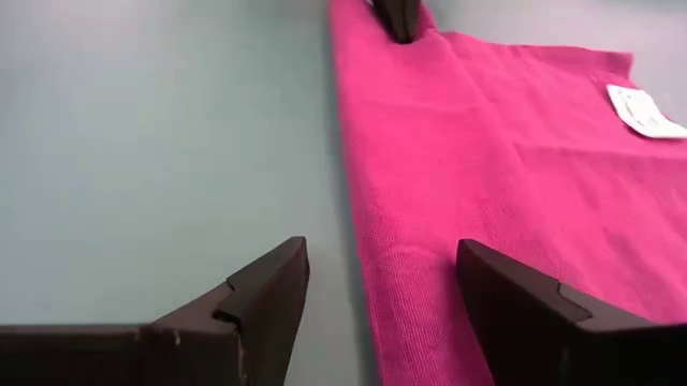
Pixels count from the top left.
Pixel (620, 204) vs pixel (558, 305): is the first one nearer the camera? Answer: nope
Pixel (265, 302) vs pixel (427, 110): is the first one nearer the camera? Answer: yep
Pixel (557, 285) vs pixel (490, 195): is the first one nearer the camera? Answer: yep
